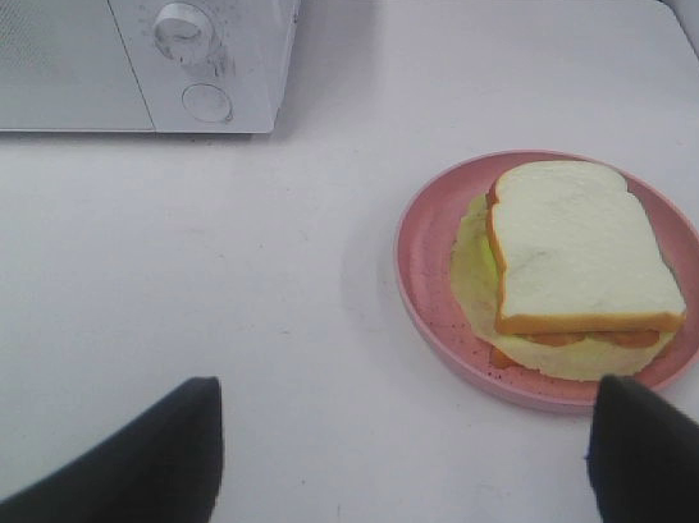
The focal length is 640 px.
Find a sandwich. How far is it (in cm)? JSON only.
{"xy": [561, 280], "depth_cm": 37.5}
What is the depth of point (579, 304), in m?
0.364
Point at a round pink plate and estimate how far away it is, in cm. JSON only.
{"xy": [430, 220], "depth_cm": 45.8}
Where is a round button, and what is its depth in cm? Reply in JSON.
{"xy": [206, 101], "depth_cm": 48.6}
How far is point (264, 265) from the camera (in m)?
0.447
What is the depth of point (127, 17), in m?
0.433
